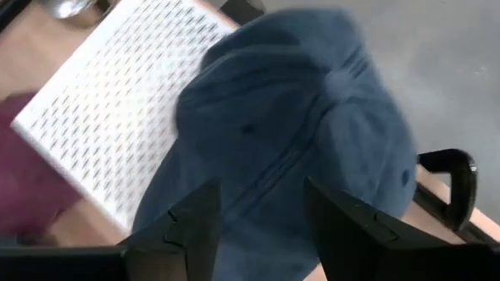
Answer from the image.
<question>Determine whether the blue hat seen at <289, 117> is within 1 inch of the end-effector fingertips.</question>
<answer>No.</answer>
